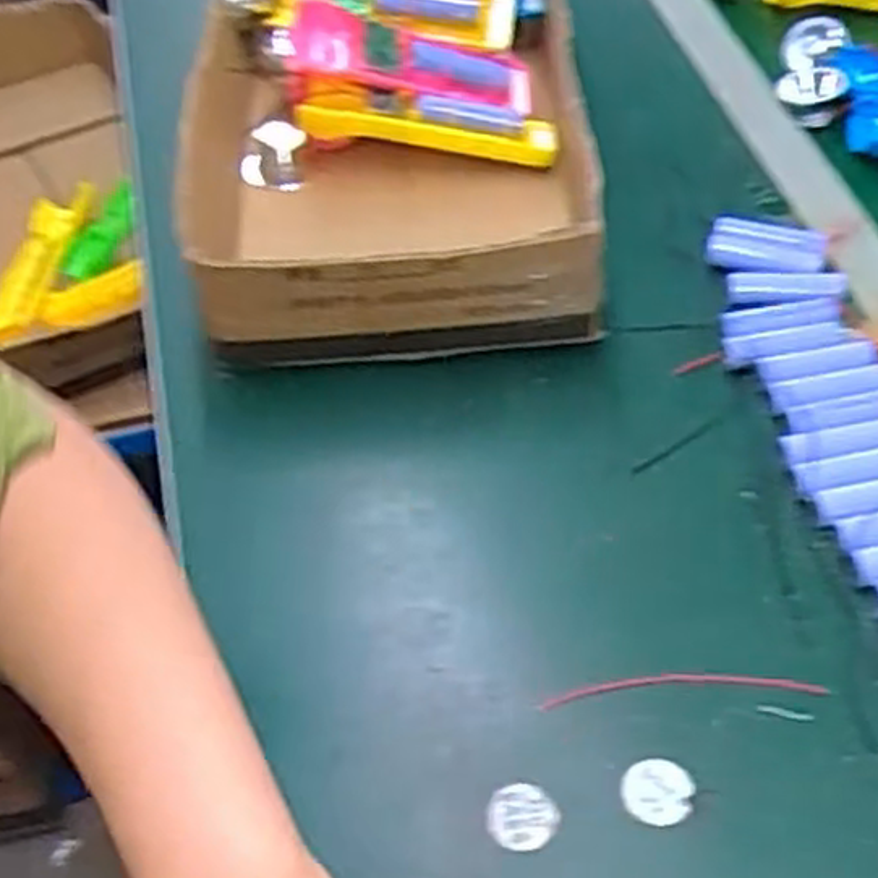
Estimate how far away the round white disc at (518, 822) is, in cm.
45.4
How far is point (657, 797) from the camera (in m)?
0.46
